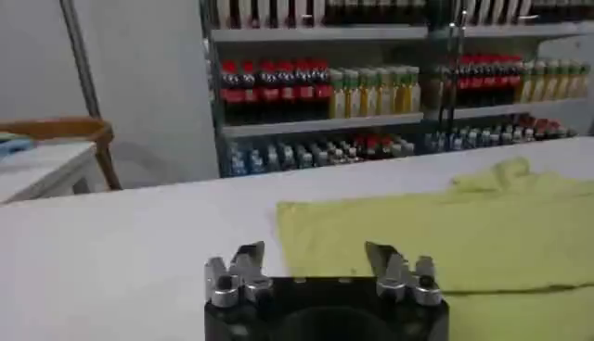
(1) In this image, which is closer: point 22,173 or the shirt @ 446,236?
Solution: The shirt @ 446,236
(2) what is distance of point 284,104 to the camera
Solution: 125.7 centimetres
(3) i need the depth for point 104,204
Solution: 45.1 centimetres
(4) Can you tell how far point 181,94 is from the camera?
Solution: 165.2 centimetres
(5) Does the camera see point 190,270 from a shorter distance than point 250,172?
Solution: Yes
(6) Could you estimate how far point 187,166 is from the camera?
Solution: 179.9 centimetres
